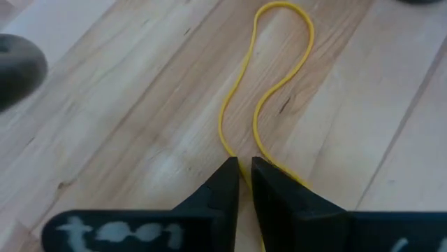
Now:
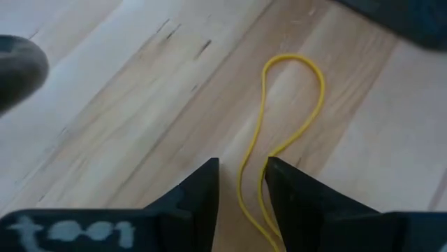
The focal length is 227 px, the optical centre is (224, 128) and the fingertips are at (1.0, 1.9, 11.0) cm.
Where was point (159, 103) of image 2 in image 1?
[151, 47]
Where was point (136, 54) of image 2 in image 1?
out of view
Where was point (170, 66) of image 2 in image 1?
[162, 10]
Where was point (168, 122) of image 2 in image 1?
[162, 64]
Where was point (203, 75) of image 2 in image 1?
[197, 18]
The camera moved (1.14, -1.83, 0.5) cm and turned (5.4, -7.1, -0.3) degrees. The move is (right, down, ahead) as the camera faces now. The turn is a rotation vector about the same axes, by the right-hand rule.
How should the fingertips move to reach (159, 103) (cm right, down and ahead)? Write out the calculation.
In image 1: (151, 47)
Lens distortion: small
Without the rotation = (151, 47) rotated by (-5.4, 7.1, 0.3) degrees = (183, 72)
Parallax in y = 72 - 103 = -31 px
Pixels from centre = 72 - 128 = -56 px
Depth = (focal length * move down - pixels from centre * move ahead) / parallax = (227 * (-1.83) - (-56) * 0.5) / (-31) = (-415.41 - (-28)) / (-31) = -387.41 / (-31) = 12.5 cm
Right of the camera = (x - centre x) * depth / focal length = (159 - 224) * 12.5 / 227 = -3.6 cm
Down from the camera = (y - centre y) * depth / focal length = (103 - 128) * 12.5 / 227 = -1.4 cm
Offset = (right, down, depth) - fingertips = (-3.6, -1.4, 12.5) - (1.0, 1.9, 11.0) = (-4.6, -3.3, 1.5) cm
Between the fingers? no
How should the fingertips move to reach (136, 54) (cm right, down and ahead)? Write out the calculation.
In image 1: out of view, so can't triangulate
Depth by eye ≈ 13.3 cm
Right of the camera = (x - centre x) * depth / focal length = (136 - 224) * 13.3 / 227 = -5.2 cm
Down from the camera = (y - centre y) * depth / focal length = (54 - 128) * 13.3 / 227 = -4.3 cm
Offset = (right, down, depth) - fingertips = (-5.2, -4.3, 13.3) - (1.0, 1.9, 11.0) = (-6.2, -6.2, 2.3) cm
Between the fingers? no
